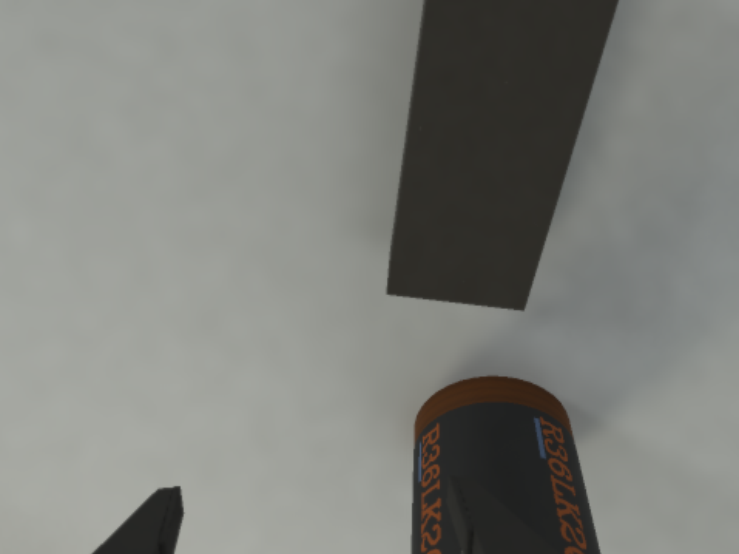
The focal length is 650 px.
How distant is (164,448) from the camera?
0.31m

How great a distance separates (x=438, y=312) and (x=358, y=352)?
0.04 m

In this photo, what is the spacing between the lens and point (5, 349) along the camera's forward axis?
0.28 meters

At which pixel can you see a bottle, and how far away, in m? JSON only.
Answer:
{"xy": [512, 466], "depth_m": 0.231}

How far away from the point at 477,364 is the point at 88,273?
16.2 cm

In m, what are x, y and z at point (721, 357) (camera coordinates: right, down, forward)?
(0.134, 0.031, 0.256)

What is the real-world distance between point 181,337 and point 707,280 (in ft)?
0.67

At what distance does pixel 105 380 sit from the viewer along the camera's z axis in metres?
0.29

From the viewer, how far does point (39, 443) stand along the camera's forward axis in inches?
12.60

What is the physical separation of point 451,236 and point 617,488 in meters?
0.17

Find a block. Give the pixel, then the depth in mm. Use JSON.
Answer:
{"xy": [497, 108], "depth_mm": 180}

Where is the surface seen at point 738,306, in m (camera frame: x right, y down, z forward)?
(0.133, 0.011, 0.243)

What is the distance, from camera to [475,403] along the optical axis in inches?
10.20

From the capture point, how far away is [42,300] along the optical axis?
26.5cm

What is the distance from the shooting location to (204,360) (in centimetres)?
27.8

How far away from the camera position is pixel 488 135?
0.604 ft
